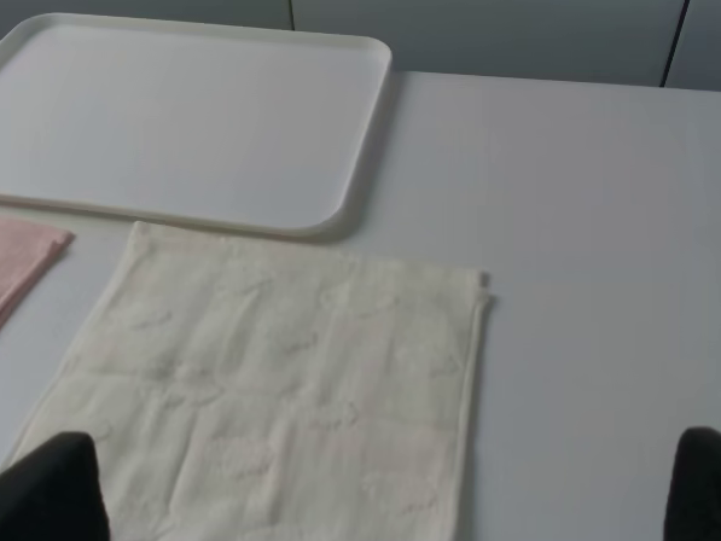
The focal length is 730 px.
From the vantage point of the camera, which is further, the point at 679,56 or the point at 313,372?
the point at 679,56

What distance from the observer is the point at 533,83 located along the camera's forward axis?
658 mm

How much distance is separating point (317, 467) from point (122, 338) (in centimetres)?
16.1

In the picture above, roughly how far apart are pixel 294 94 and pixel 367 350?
0.293m

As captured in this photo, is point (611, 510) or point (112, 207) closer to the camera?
point (611, 510)

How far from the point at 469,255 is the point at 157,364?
22.4cm

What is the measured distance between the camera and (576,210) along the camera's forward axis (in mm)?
551

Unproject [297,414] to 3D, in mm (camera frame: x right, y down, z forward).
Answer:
(-37, 86, 437)

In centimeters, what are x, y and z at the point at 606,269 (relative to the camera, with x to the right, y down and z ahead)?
(17.0, 0.0, 51.1)

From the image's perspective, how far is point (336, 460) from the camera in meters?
0.418

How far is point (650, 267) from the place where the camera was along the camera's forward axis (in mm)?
511

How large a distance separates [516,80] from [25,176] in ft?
1.397

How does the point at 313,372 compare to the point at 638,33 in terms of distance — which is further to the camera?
the point at 638,33

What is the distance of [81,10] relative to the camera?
842 mm

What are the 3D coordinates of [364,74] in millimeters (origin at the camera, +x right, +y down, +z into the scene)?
(3, -181, 680)

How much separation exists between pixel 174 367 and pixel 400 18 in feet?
1.533

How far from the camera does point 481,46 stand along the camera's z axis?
767mm

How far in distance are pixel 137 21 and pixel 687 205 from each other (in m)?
0.540

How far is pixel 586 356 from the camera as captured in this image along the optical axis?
463 mm

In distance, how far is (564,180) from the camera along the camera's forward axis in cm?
57.3

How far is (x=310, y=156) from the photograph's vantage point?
0.605 metres
